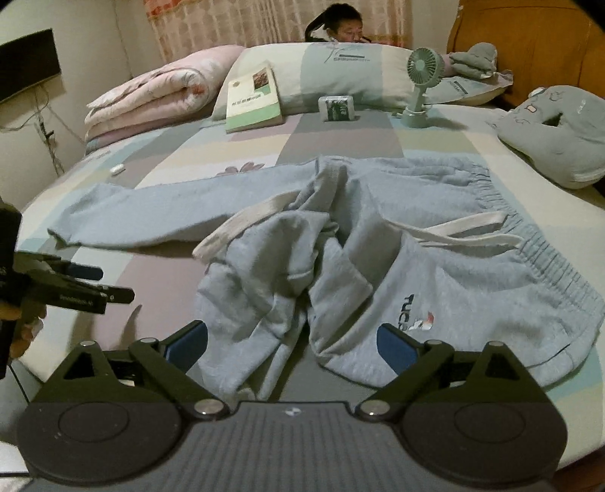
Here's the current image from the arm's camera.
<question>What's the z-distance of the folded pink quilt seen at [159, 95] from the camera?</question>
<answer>91.7 centimetres.</answer>
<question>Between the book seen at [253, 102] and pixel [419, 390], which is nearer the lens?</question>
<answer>Pixel [419, 390].</answer>
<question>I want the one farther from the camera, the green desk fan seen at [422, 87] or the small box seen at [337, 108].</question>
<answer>The small box.</answer>
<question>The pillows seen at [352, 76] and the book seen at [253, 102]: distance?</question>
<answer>29.8 centimetres.</answer>
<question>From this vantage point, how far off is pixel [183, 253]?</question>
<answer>36.2 centimetres.</answer>
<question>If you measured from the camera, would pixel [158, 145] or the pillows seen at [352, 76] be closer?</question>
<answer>The pillows seen at [352, 76].</answer>
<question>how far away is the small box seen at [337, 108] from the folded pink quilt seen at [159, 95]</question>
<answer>78.0 centimetres.</answer>
